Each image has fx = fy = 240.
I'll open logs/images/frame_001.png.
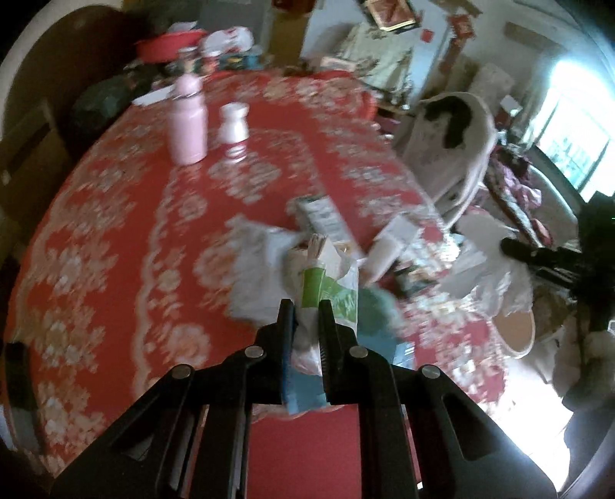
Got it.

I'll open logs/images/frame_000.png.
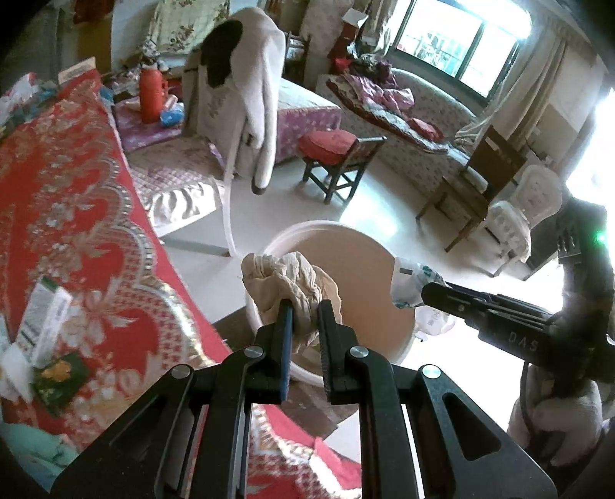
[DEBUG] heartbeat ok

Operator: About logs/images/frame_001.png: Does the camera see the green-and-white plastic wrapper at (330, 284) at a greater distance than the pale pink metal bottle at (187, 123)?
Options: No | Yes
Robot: No
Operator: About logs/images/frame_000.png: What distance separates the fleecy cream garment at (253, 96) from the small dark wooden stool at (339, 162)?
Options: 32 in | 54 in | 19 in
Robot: 32 in
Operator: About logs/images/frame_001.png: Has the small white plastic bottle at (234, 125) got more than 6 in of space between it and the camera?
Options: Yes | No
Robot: Yes
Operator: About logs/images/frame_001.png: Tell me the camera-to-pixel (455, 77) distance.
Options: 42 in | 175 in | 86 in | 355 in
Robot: 86 in
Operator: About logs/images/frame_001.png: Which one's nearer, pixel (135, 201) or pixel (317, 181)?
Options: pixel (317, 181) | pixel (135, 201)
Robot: pixel (135, 201)
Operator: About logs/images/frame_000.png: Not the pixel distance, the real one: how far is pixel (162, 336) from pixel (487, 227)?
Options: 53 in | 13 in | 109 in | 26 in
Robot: 109 in
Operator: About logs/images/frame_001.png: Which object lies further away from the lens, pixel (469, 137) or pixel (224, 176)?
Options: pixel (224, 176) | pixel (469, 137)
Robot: pixel (469, 137)
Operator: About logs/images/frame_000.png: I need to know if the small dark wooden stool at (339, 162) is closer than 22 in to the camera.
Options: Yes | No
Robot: No
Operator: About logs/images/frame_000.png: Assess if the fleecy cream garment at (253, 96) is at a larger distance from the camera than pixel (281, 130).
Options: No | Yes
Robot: No
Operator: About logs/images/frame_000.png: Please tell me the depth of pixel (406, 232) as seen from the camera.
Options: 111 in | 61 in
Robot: 61 in
